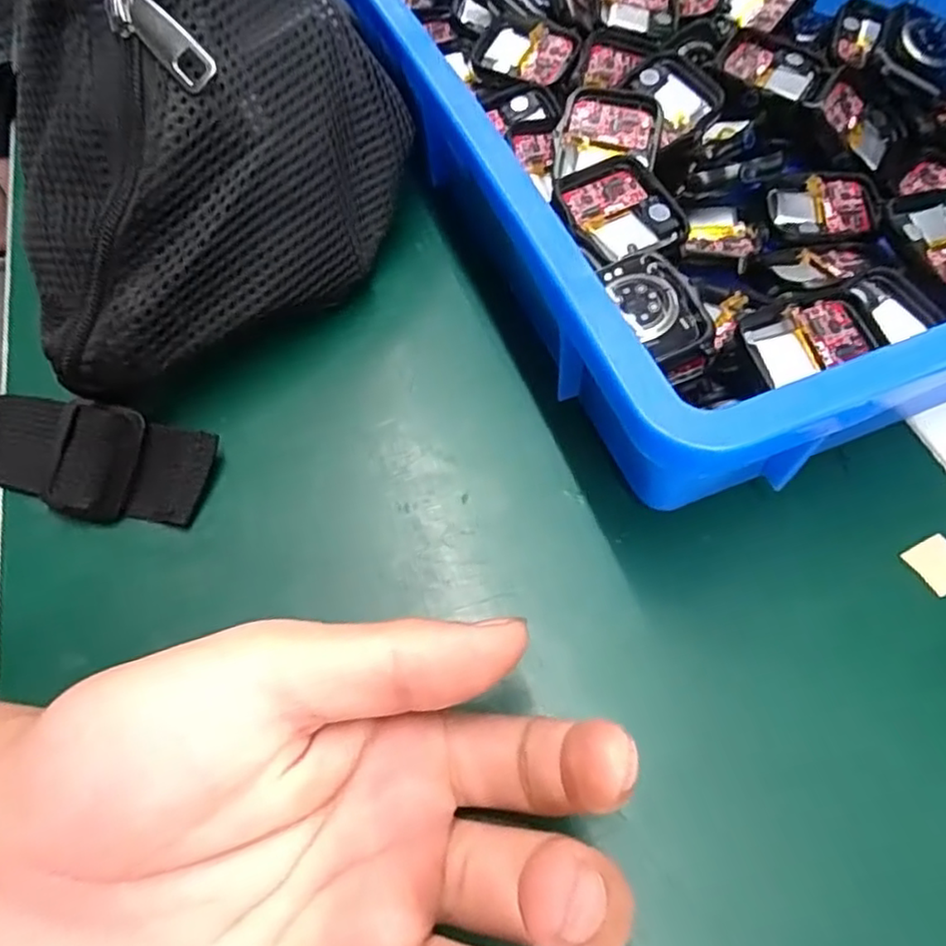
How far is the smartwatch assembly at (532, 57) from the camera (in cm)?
29.4
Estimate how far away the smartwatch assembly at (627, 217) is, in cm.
23.9
